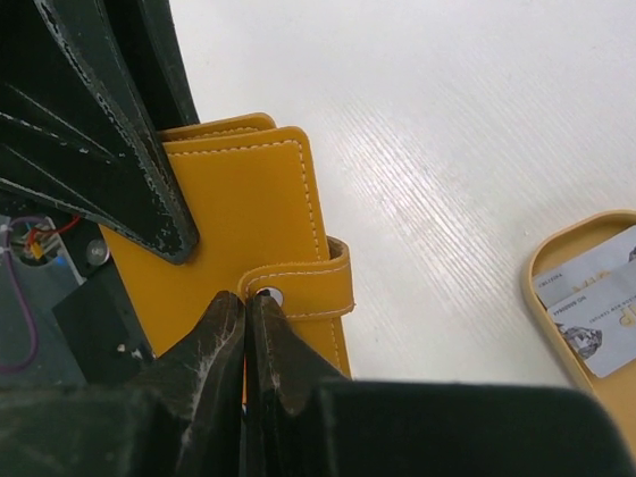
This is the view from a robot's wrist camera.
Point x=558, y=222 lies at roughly 16.7 inches from the camera.
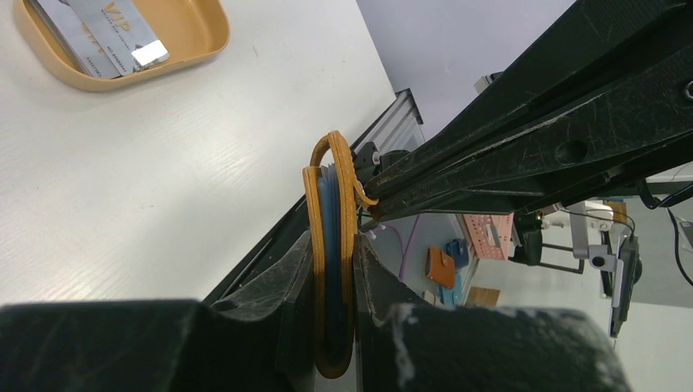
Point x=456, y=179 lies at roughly 5.5 inches from the camera.
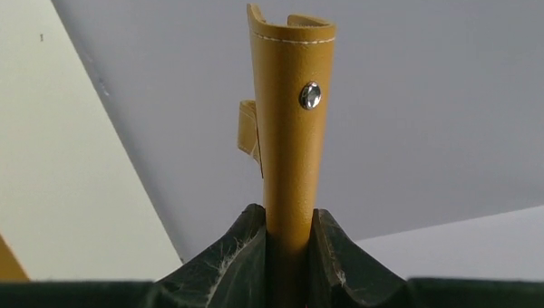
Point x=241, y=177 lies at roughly 32.4 inches from the camera.
